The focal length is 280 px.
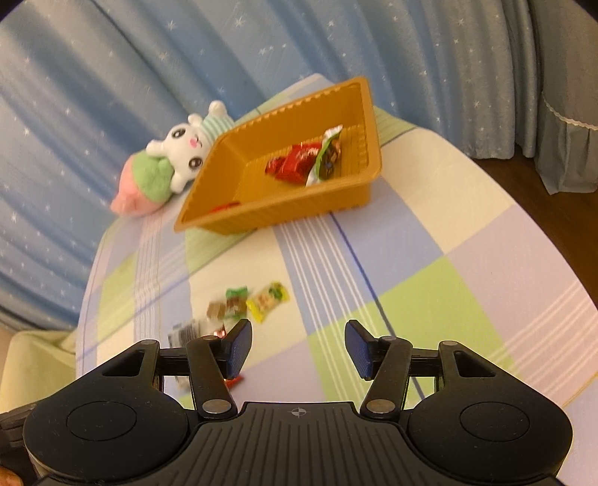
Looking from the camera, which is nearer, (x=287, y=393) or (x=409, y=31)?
(x=287, y=393)

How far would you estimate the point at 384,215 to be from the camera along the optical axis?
0.284 meters

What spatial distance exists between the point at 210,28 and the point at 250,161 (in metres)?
0.424

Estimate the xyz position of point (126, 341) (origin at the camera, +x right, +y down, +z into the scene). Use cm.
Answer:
(-29.5, 14.1, 40.2)

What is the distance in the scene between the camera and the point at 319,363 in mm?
238

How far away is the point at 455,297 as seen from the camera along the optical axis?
0.206 metres

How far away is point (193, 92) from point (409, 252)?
0.663 metres

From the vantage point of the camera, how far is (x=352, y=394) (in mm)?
209

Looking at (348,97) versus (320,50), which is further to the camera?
(320,50)

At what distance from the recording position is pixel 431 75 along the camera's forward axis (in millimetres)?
640

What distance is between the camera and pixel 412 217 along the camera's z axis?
26.5 cm

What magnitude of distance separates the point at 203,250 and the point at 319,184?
0.232 meters

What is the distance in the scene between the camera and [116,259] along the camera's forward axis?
1.917 ft

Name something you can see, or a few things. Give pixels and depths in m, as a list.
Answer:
- orange tray (277,215): 0.322 m
- green-wrapped sweet (236,299): 0.309 m
- yellow pack (267,301): 0.290 m

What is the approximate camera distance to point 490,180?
235 mm

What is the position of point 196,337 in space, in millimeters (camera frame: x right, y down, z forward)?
(-121, 93, 311)

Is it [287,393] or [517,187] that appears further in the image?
[517,187]

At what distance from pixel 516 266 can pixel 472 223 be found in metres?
0.062
